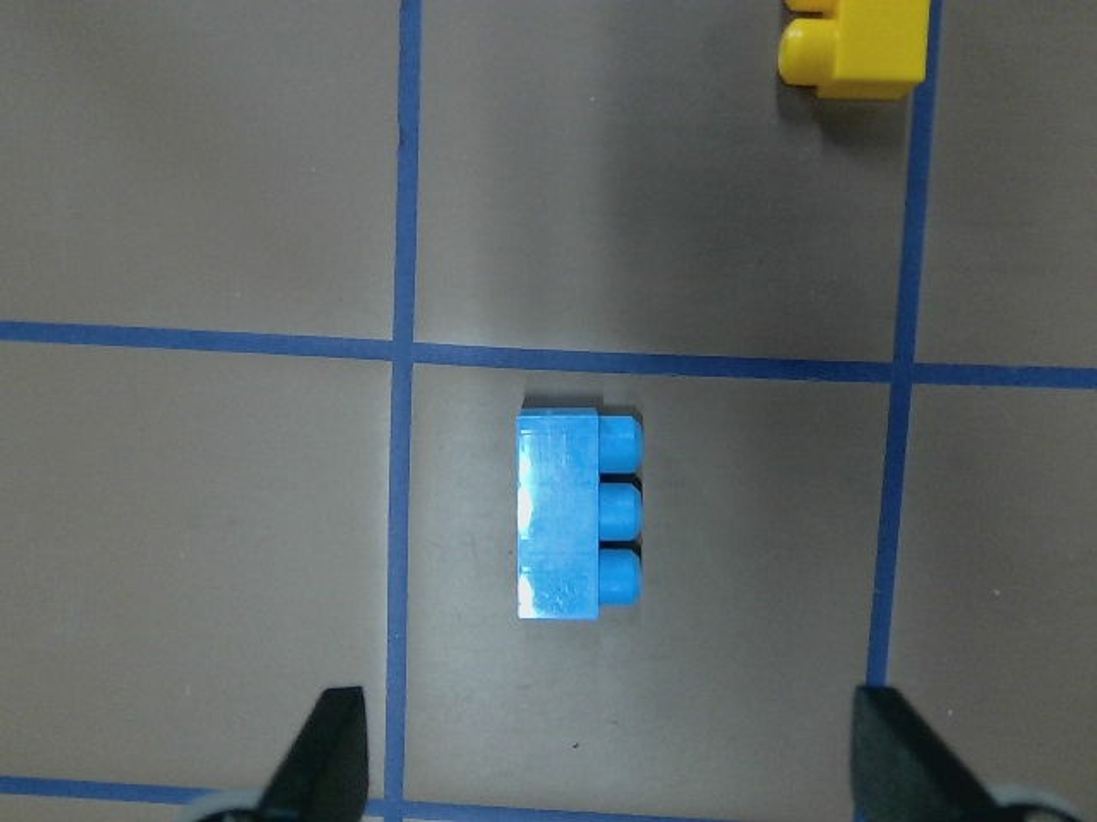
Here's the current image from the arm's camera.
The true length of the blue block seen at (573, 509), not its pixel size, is 3.8 in.
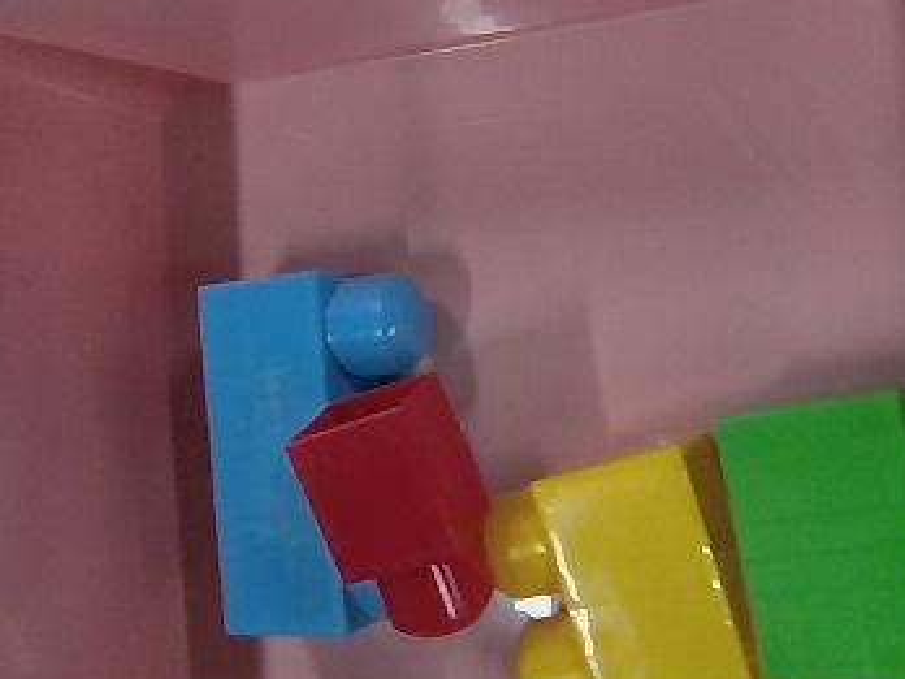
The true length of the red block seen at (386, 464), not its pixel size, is 2.5 in.
